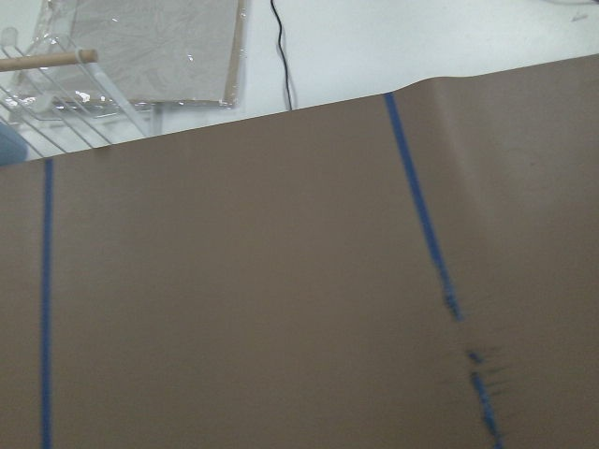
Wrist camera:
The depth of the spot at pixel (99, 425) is 40.1cm.
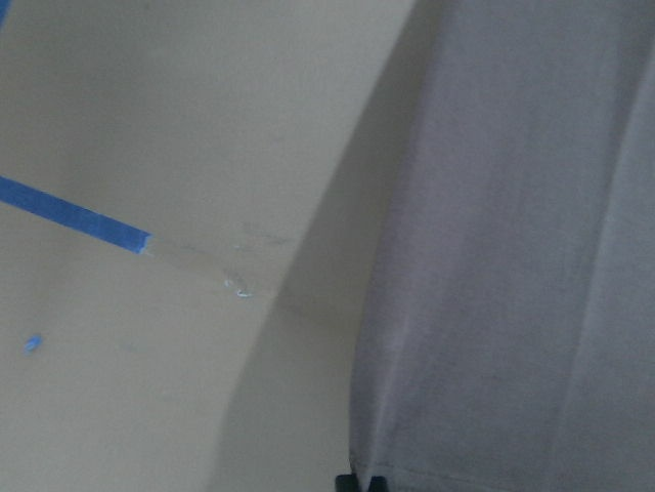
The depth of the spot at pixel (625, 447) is 21.7cm.
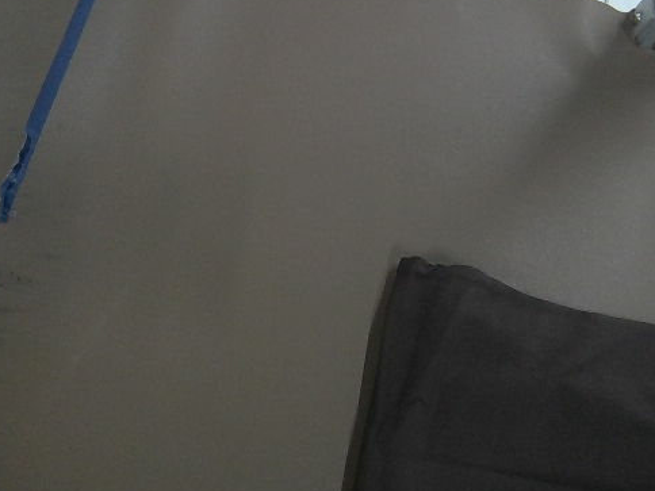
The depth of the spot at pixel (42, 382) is 31.9cm.
